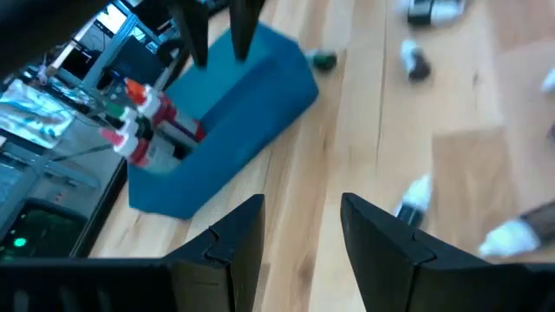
distance from fingertips to the white cap located at x=512, y=239 = 12.7cm.
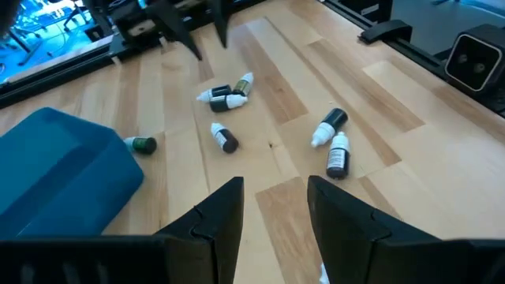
distance from fingertips to the dark bottle located at x=337, y=166 = 12.3cm.
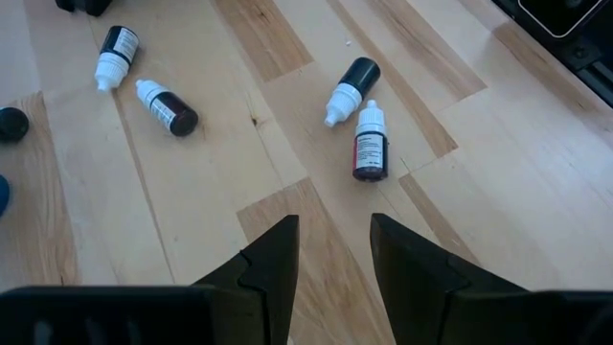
distance from fingertips to the white cap located at x=346, y=100 = 9.6cm.
